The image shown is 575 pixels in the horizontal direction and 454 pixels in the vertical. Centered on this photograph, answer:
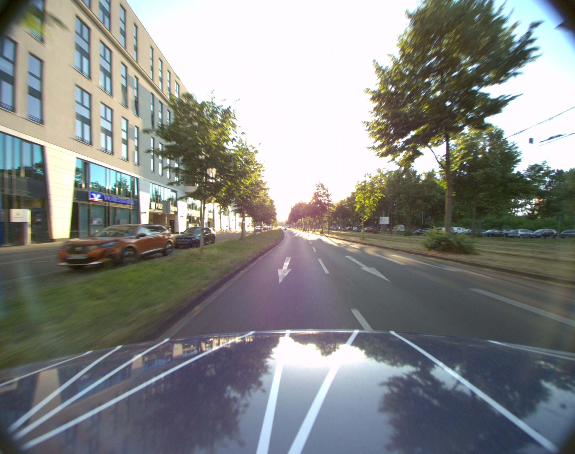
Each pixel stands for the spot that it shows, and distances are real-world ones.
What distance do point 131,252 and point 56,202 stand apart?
565 inches

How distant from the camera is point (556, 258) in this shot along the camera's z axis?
9613 mm

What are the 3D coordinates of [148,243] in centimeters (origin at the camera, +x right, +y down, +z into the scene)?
(-558, 56, 808)

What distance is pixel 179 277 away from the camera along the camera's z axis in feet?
19.3

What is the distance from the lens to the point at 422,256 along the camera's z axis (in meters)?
9.86

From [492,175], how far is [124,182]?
174 feet

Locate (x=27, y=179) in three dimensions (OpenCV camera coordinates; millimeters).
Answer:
(-17391, -3335, 13447)

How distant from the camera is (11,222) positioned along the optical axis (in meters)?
12.4

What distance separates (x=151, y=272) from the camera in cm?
610

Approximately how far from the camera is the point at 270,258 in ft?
35.6

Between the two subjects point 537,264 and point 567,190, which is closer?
point 537,264

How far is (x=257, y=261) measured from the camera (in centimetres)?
995

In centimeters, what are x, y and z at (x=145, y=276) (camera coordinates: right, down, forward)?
(-400, 133, 565)

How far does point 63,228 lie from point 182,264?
1553 cm

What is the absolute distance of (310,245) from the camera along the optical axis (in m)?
17.3

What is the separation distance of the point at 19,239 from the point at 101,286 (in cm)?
1456

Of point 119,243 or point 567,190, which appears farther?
point 567,190

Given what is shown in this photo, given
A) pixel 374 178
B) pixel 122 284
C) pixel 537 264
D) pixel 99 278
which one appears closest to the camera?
pixel 122 284

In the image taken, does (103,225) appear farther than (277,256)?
Yes

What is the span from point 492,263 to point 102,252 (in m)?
13.5

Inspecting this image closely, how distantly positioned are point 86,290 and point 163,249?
4894 mm

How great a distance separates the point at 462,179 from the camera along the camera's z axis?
66.5ft

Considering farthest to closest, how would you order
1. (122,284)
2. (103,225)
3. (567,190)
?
1. (567,190)
2. (103,225)
3. (122,284)
